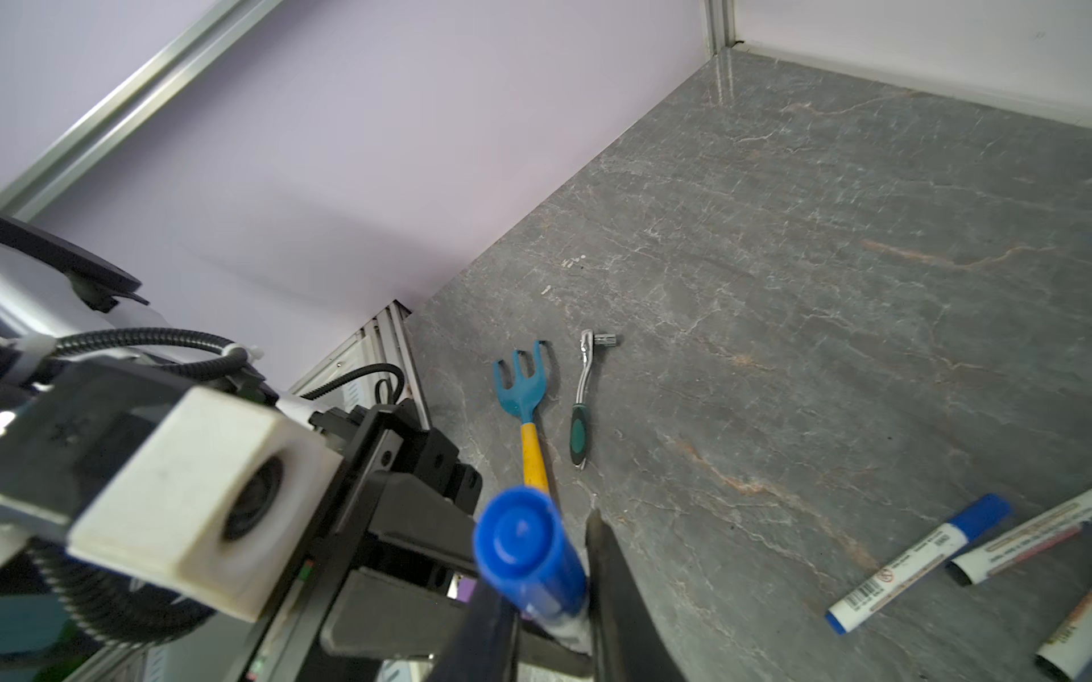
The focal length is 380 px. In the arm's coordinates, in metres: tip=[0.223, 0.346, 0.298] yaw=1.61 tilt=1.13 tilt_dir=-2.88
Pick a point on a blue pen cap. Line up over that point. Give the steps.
Blue pen cap: at (529, 562)
Where the gripper would land: (702, 591)
Error right in the picture ≈ 0.016 m, after correcting for the viewing angle (in raw pixels, the point is left of the landing spot)
Error up in the picture ≈ -0.007 m, after correcting for the viewing angle (in raw pixels, the point is above the landing spot)
Picture right, in the arm's axes = (cos(yaw), sin(yaw)) = (cos(1.61), sin(1.61)) = (-0.039, 0.999)
Picture up, in the arm's axes = (-sin(yaw), cos(yaw)) = (-0.999, -0.039)
Move = error right × picture right + error up × picture up = 0.016 × (-0.039, 0.999) + (-0.007) × (-0.999, -0.039) = (0.006, 0.016) m
New position = tip + move = (0.223, 0.346) + (0.006, 0.016) = (0.229, 0.362) m
Distance to move = √(0.006² + 0.016²) = 0.017 m
Already lined up (within 0.02 m)? 0.017 < 0.02, so yes
